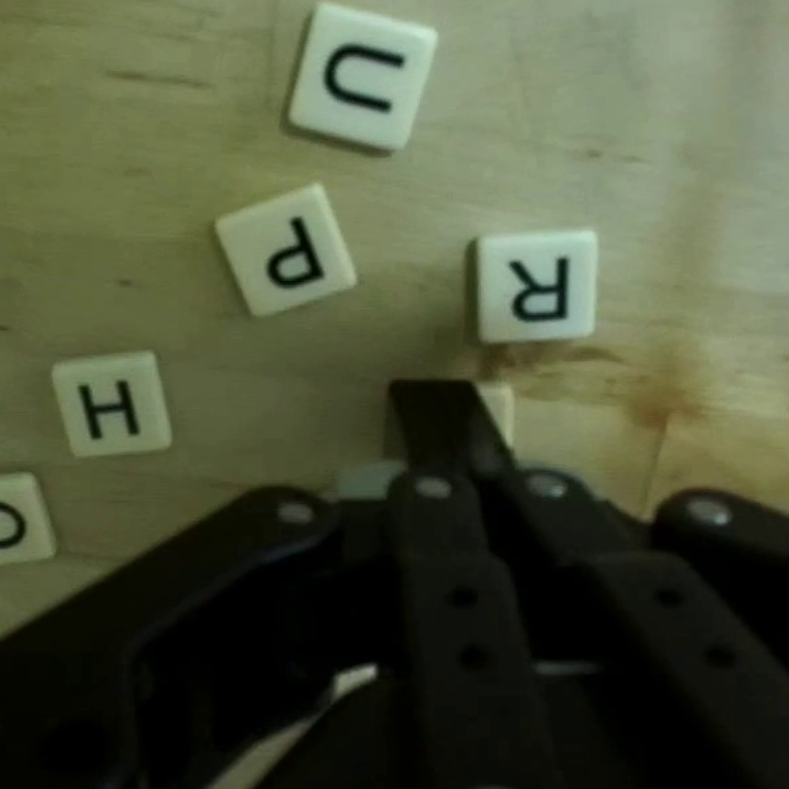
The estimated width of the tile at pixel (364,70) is 19 mm.
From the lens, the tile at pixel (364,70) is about 148 mm away.
